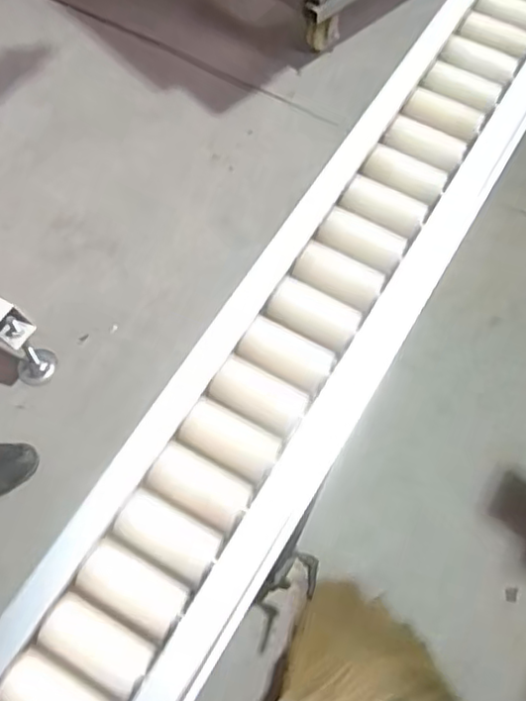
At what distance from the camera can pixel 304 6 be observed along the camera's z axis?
5.305ft

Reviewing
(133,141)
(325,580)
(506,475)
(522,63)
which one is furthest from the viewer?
(133,141)

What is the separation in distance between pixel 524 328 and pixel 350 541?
1.904 feet

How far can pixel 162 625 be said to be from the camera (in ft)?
0.561

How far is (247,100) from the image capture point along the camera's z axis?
65.46 inches

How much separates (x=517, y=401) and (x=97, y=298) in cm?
87.7

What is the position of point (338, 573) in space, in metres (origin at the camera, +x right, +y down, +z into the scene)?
(0.127, 0.381, 1.051)

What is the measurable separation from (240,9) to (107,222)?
36.16 inches

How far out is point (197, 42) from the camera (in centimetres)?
178.2

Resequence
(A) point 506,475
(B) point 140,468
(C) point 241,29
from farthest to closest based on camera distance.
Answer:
(C) point 241,29 → (A) point 506,475 → (B) point 140,468

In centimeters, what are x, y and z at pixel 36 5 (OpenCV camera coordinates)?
(-64.7, -96.9, 189.9)

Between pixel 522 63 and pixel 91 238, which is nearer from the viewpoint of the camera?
pixel 522 63

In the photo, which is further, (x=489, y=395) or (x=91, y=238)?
(x=91, y=238)

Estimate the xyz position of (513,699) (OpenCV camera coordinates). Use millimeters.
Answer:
(402, 561, 980)

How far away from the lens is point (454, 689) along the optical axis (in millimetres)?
979

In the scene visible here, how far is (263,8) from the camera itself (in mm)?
1920

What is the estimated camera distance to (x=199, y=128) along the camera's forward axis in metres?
1.614

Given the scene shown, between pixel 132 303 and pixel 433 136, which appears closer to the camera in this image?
pixel 433 136

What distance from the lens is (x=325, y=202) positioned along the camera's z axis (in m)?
0.235

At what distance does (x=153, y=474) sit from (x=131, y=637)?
0.154ft

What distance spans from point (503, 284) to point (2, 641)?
1369 millimetres

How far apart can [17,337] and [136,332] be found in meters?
0.242

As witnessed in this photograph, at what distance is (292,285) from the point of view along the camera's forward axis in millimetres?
222
